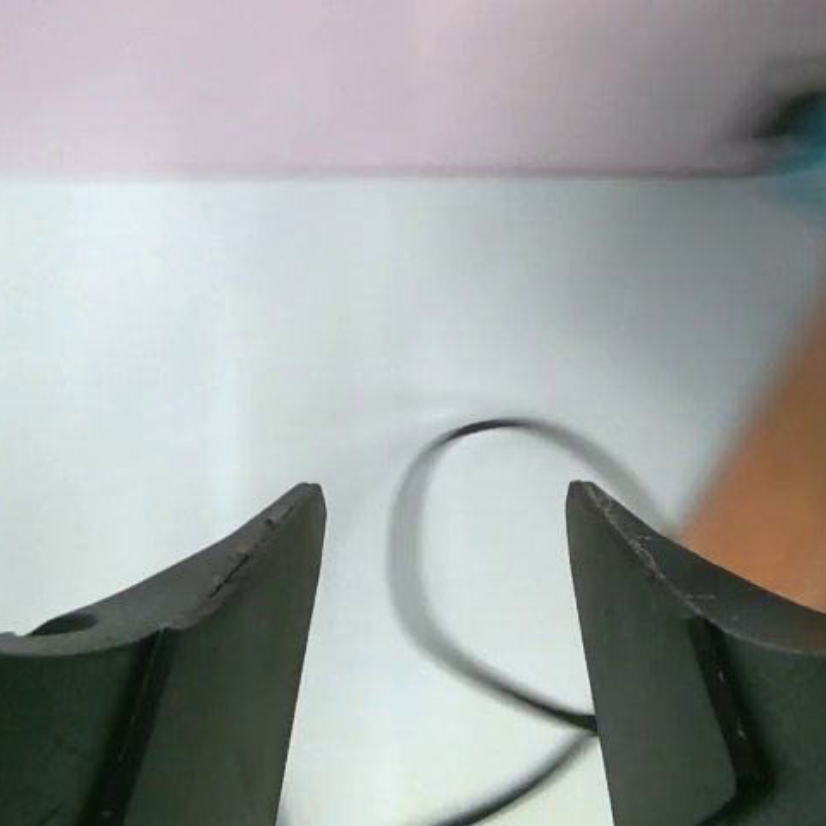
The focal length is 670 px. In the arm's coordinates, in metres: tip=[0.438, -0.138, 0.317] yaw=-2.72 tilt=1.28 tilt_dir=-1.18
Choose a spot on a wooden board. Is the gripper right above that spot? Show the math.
Wooden board: pixel (814, 508)
Spot straight below the gripper: (398, 628)
Gap right in the image ≈ 0.293 m
Gap up in the image ≈ 0.082 m
Image right, in the arm's axes = (cos(yaw), sin(yaw)) = (cos(-2.72), sin(-2.72)) = (-0.912, -0.409)
Image up, in the arm's axes = (-sin(yaw), cos(yaw)) = (0.409, -0.912)
Move = gap right × image right + gap up × image up = 0.293 × (-0.912, -0.409) + 0.082 × (0.409, -0.912) = (-0.234, -0.195) m
Target = tip + move = (0.438, -0.138) + (-0.234, -0.195) = (0.204, -0.333) m
Distance to move = √((-0.234)² + (-0.195)²) = 0.305 m
Lined up (within 0.02 m)? 0.305 ≥ 0.02, so no
